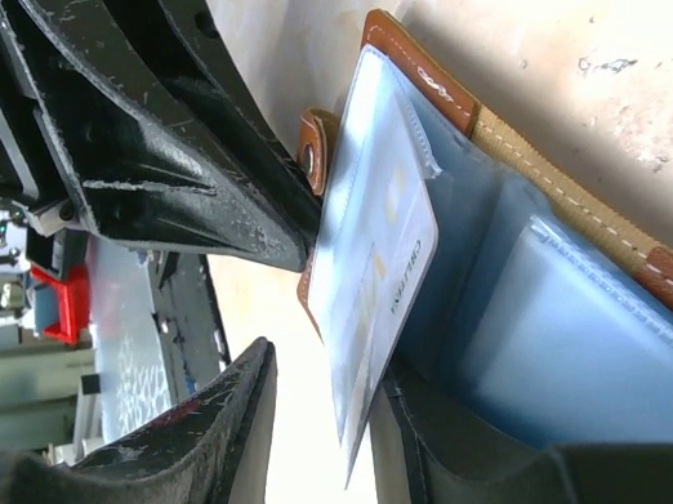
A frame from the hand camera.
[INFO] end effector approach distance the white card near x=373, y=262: 0.6 centimeters
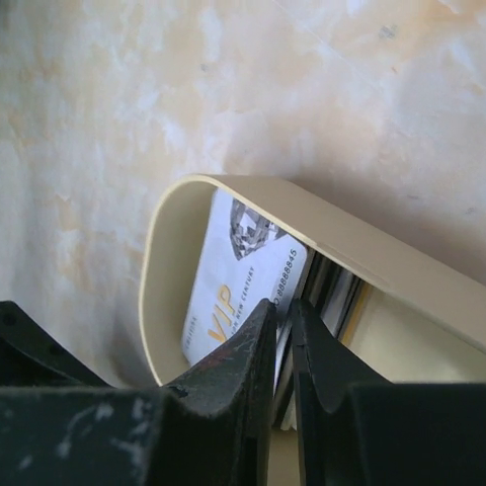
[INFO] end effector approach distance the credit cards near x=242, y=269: 1.7 centimeters
